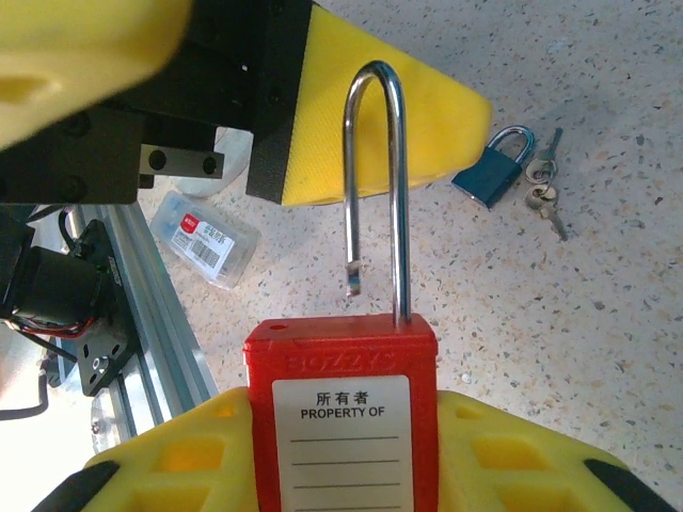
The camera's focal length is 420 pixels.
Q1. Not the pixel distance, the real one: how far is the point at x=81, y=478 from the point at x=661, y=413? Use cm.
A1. 17 cm

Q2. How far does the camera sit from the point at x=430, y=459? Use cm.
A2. 7 cm

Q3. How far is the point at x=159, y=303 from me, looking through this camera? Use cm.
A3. 35 cm

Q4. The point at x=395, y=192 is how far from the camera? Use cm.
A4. 9 cm

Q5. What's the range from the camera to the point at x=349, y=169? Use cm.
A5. 11 cm

